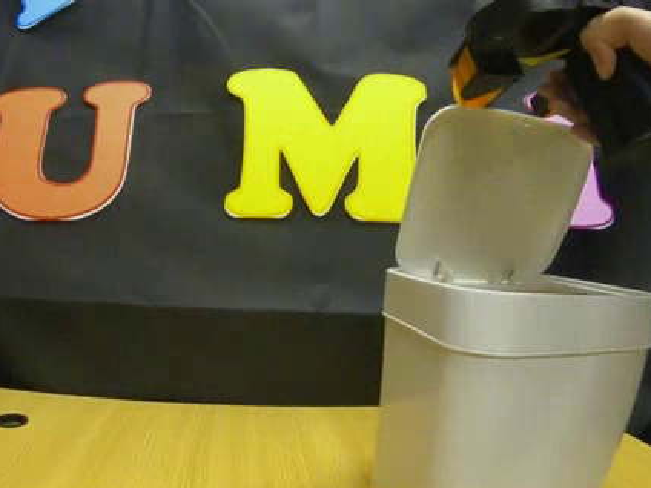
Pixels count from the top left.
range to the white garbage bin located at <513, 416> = 27.9 centimeters
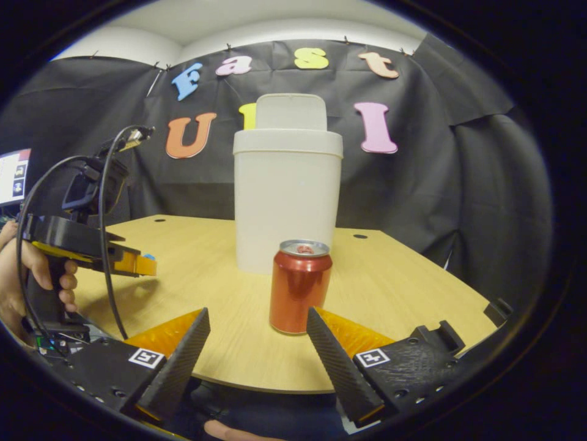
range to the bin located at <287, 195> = 32.7 centimeters
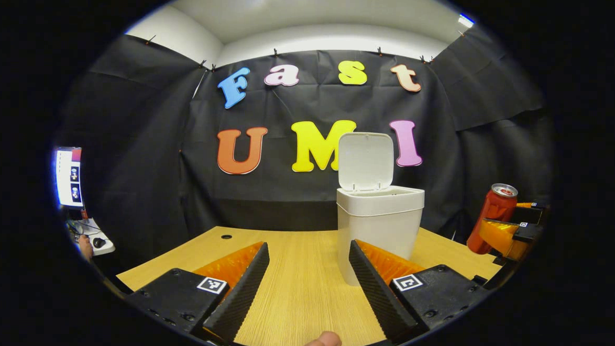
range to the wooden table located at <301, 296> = 27.8 centimeters
